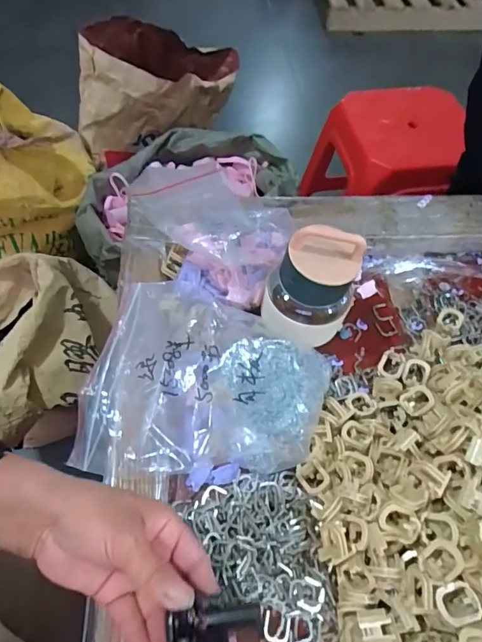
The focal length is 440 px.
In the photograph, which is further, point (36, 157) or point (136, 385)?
point (36, 157)

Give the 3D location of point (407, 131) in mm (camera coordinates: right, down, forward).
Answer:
(377, -432, 994)

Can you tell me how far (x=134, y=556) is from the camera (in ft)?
0.830

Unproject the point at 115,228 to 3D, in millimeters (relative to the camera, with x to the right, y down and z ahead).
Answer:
(-254, -186, 858)

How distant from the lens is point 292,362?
15.55 inches

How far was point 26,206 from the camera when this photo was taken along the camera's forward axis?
2.484ft

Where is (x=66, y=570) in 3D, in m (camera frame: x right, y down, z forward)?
(-0.106, 0.151, 0.267)

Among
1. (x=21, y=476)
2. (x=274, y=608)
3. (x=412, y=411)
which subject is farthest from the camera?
(x=412, y=411)

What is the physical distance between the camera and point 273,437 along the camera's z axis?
0.366m

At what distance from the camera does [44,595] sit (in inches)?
17.29

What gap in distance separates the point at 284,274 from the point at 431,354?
0.165 m

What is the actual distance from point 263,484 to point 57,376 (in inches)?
16.72

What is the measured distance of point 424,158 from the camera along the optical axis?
1.014 meters

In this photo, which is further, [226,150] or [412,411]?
[226,150]

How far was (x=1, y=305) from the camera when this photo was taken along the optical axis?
2.544 feet

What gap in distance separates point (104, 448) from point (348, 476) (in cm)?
19.5

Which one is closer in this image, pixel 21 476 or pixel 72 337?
pixel 21 476

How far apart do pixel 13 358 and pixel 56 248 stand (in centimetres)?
34.8

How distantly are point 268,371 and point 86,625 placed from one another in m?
0.225

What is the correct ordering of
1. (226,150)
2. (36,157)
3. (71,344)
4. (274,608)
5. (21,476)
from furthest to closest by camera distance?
(226,150) > (36,157) > (71,344) > (274,608) > (21,476)

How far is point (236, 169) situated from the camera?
0.926m

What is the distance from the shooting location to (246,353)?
35.7 centimetres

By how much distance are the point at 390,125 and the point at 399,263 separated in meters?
0.667
